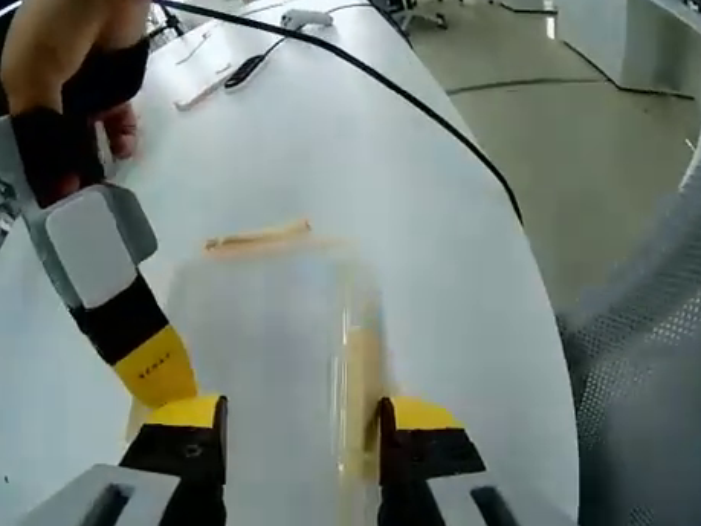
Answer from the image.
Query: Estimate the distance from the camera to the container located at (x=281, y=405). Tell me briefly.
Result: Roughly 185 mm.
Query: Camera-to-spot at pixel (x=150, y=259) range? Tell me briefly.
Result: Approximately 292 mm.
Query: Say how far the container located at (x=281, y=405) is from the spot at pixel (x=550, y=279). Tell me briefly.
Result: It comes to 1086 mm.
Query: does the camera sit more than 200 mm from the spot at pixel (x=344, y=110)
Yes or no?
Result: Yes.
